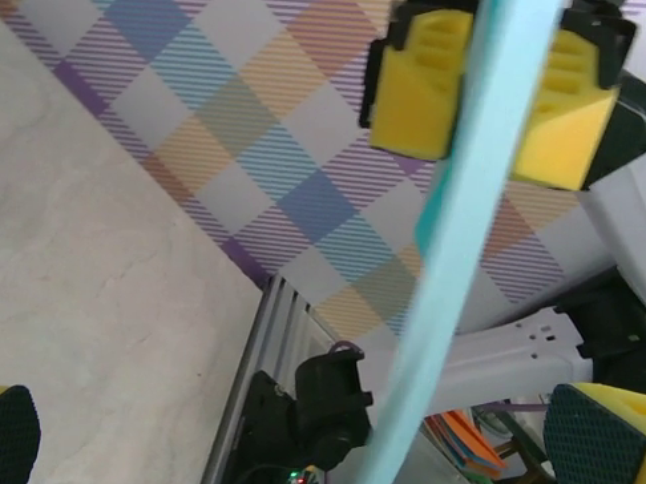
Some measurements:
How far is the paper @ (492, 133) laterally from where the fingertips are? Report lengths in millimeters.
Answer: Lining my fingers up with the paper @ (492, 133) takes a sideways move of 46 mm to the right.
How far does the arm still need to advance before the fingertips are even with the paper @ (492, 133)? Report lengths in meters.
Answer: The gripper's remaining advance to be level with the paper @ (492, 133) is 0.046 m.
